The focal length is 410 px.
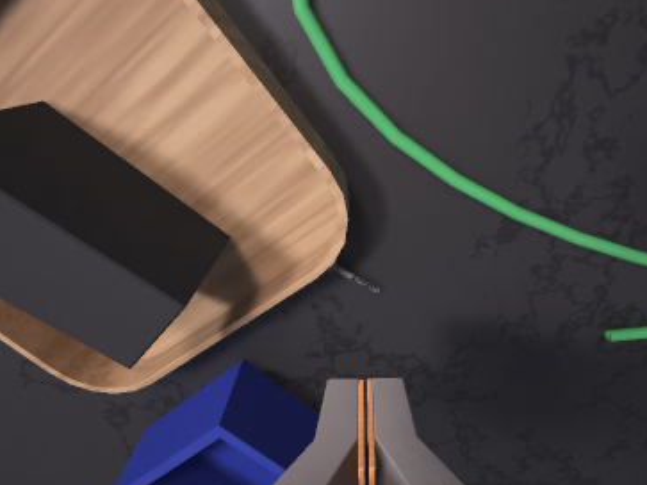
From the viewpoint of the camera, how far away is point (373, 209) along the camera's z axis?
170 millimetres

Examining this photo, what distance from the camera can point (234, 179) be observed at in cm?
16.7

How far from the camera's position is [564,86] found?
141 millimetres

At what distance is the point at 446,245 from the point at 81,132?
14.9 centimetres

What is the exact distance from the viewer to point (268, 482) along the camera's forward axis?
0.839 feet

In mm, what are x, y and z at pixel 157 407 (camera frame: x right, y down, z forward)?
(-90, 91, 235)

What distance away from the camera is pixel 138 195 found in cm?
15.7

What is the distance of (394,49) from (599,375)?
0.20 m

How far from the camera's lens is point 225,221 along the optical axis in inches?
6.92

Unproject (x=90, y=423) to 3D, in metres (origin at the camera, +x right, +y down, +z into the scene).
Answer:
(-0.131, 0.103, 0.245)

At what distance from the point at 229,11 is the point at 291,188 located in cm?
6.4

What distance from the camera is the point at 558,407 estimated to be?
0.21m

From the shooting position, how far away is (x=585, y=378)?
20.3cm
